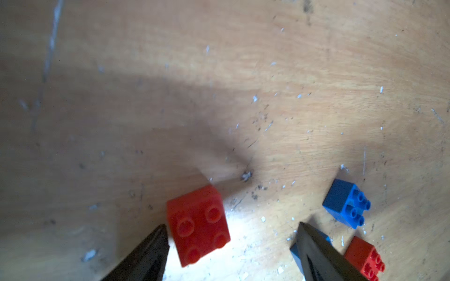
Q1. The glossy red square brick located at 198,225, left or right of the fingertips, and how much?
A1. left: 1.7cm

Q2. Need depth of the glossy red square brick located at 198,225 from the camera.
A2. 8.7cm

